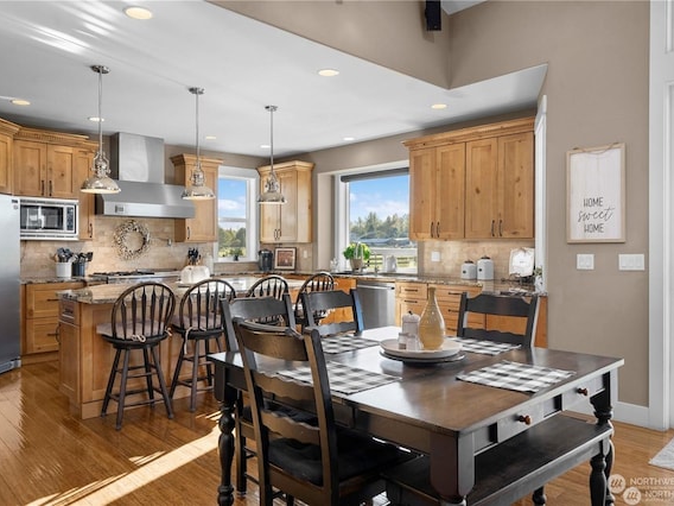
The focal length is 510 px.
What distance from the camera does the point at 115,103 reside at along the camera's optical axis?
194 inches

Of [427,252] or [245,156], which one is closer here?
[427,252]

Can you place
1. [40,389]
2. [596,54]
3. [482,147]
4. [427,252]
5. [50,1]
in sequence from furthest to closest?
[427,252]
[482,147]
[40,389]
[596,54]
[50,1]

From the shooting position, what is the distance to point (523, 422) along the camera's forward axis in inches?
64.5

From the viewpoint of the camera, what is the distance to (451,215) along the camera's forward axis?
5504 mm

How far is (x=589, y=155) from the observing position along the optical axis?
375 cm

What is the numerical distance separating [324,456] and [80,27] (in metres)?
3.01

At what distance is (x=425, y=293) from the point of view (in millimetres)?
5385

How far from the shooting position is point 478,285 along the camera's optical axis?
4969 mm

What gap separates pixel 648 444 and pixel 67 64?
4.81m

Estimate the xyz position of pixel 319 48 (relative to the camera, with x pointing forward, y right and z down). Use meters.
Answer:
(3.49, -0.12, -1.40)

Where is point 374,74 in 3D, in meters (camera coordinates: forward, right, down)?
(4.05, 0.29, -1.41)

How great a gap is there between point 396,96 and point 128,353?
10.4 feet

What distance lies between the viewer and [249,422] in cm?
225

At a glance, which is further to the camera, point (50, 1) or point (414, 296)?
point (414, 296)

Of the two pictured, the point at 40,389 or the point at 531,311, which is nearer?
the point at 531,311

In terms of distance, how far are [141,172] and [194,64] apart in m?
2.97

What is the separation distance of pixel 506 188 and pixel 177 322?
331 cm

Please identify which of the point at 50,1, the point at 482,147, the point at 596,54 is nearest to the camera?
the point at 50,1

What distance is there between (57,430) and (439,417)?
9.83ft

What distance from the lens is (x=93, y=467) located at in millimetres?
2826

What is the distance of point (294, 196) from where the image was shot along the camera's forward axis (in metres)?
7.37

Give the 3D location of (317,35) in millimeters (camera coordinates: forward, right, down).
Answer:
(3390, -131, -1448)
